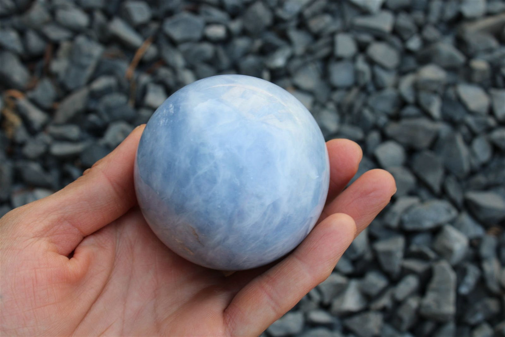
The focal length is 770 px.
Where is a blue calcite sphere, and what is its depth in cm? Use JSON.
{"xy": [231, 172], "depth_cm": 30.9}
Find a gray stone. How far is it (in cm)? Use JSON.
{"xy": [440, 294], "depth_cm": 43.2}
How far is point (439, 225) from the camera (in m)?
0.46
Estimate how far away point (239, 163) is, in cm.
31.0
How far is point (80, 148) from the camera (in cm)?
47.5
